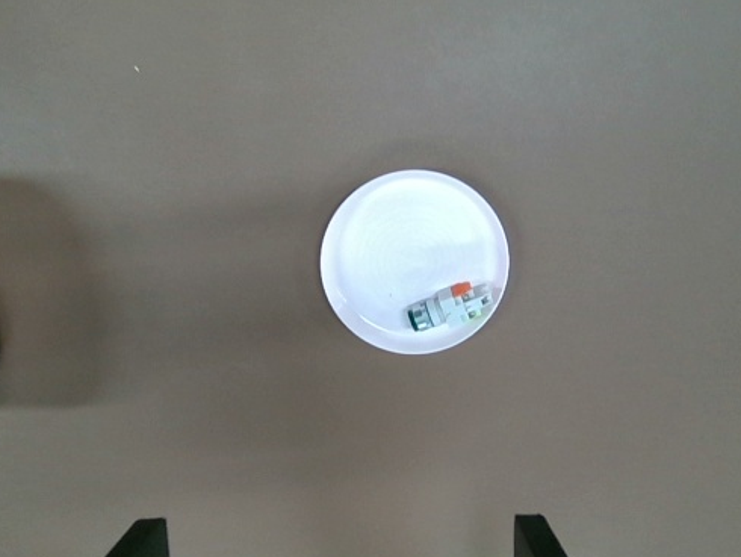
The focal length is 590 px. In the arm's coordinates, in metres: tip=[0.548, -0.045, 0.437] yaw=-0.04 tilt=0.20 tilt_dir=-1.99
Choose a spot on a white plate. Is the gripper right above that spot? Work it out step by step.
White plate: at (412, 235)
Where the gripper would land: (397, 241)
Gap right in the image ≈ 0.015 m
Gap up in the image ≈ 0.006 m
Image right, in the arm's axes = (cos(yaw), sin(yaw)) = (cos(-0.04), sin(-0.04)) = (0.999, -0.040)
Image up, in the arm's axes = (-sin(yaw), cos(yaw)) = (0.040, 0.999)
Move = gap right · image right + gap up · image up = 0.015 · (0.999, -0.040) + 0.006 · (0.040, 0.999) = (0.015, 0.005) m
New position = tip + move = (0.548, -0.045) + (0.015, 0.005) = (0.563, -0.040) m
Length of the move = √(0.015² + 0.005²) = 0.016 m
Lined up (within 0.02 m)? 0.016 < 0.02, so yes
